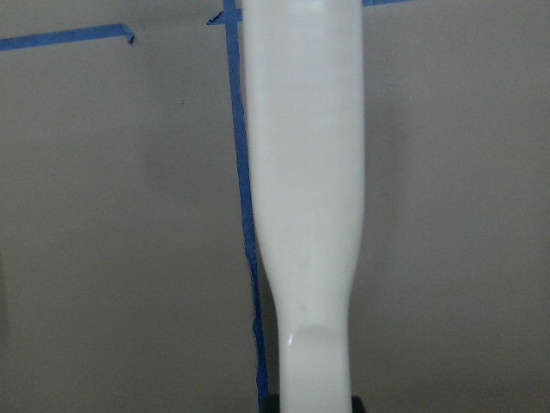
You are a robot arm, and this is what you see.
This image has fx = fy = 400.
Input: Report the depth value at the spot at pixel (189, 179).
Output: 34 cm
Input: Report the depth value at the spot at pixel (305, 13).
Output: 13 cm
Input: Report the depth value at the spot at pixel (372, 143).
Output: 32 cm
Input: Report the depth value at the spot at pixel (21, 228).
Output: 35 cm
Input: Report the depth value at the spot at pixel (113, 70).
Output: 33 cm
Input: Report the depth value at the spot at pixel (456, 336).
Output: 33 cm
